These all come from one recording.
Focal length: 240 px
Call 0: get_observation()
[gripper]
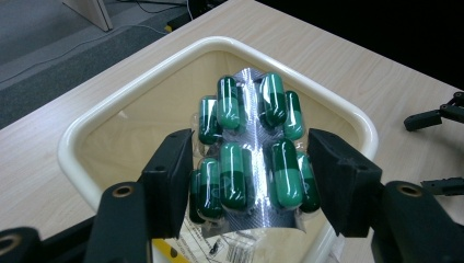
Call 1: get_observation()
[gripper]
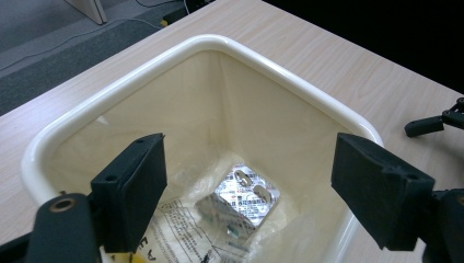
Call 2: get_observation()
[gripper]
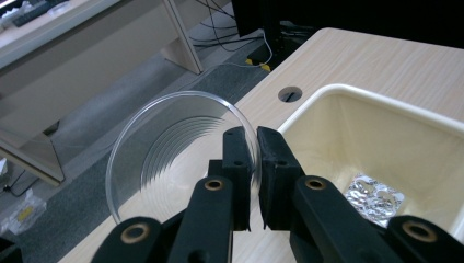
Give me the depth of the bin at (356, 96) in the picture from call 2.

Somewhere near 25.6cm.

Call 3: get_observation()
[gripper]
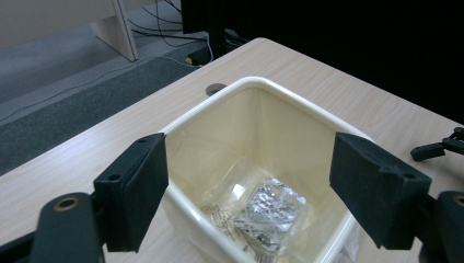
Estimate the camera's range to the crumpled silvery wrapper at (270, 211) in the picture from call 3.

I'd say 30.1cm.

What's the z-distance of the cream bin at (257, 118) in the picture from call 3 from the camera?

The cream bin at (257, 118) in the picture from call 3 sits about 29.1cm away.

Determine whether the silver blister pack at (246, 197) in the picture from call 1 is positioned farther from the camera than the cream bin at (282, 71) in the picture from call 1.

yes

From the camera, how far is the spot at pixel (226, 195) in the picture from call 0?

The spot at pixel (226, 195) in the picture from call 0 sits about 7.6cm away.

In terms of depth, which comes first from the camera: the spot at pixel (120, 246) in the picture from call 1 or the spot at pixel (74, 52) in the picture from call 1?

The spot at pixel (120, 246) in the picture from call 1 is closer to the camera.

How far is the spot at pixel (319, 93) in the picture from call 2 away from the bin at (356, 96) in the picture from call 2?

Roughly 3.9cm in a straight line.

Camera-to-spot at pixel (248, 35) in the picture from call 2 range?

About 190.0cm from the camera.

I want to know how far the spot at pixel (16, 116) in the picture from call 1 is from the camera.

About 30.9cm.

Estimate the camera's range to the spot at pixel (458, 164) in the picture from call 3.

About 37.5cm from the camera.

